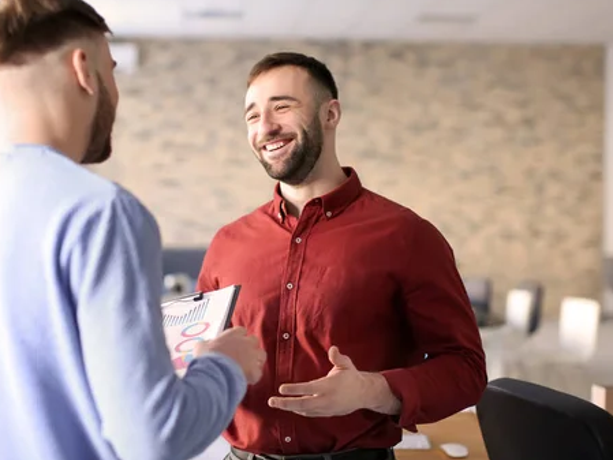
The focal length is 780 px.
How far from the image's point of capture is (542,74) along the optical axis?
10.9m

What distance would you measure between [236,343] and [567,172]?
10.6 metres

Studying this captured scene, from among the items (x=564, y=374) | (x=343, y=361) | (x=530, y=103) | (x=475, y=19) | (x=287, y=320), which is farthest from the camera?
(x=530, y=103)

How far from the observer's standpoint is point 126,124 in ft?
33.7

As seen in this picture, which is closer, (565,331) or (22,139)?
(22,139)

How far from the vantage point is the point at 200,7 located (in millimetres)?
8551

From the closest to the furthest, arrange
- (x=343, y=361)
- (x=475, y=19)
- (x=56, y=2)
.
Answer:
1. (x=56, y=2)
2. (x=343, y=361)
3. (x=475, y=19)

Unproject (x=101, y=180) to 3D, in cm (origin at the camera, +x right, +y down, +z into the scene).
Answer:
(-27, -6, 102)

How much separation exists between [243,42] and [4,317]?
383 inches

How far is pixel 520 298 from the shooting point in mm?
6614

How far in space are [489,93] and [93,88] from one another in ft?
33.6

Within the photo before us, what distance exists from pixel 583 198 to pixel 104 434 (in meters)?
10.9

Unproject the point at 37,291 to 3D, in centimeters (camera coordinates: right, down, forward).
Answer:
(-35, 8, 100)

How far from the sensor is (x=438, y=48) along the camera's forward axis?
10693 millimetres

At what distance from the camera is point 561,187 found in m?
11.0

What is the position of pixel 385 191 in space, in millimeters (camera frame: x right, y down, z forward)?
(1087, -526, 10734)

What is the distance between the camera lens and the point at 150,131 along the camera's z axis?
10.3m

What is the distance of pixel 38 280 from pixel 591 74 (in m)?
11.1

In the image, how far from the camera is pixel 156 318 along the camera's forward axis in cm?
100

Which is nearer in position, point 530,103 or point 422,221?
point 422,221

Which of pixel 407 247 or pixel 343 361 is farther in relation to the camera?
pixel 407 247

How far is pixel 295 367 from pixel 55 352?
0.69 metres

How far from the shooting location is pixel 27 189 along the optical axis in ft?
3.32
